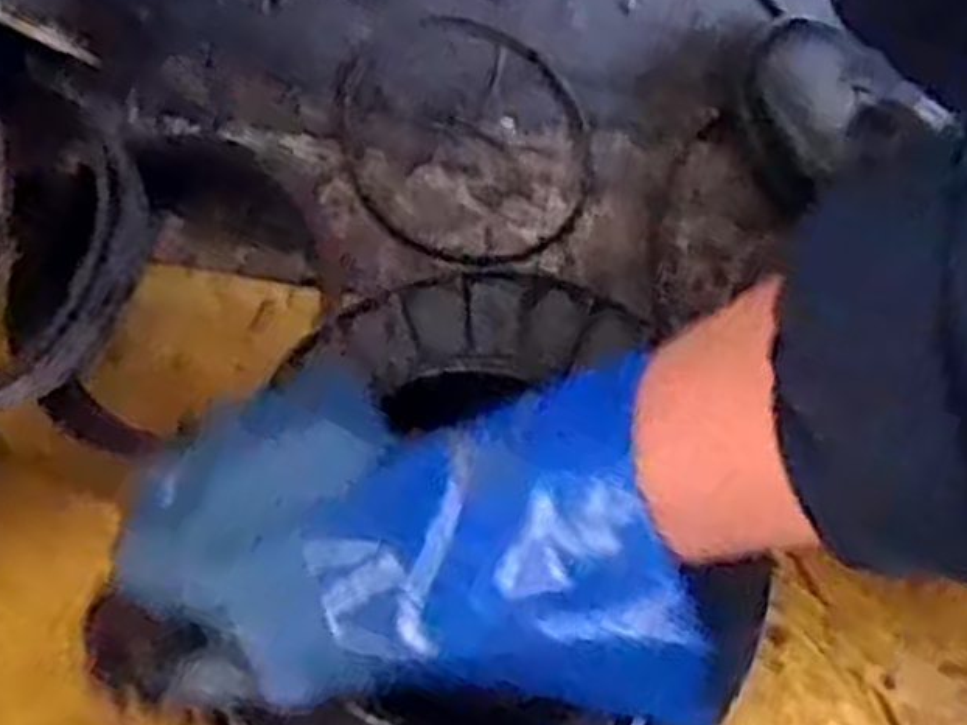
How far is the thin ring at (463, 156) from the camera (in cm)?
74.0
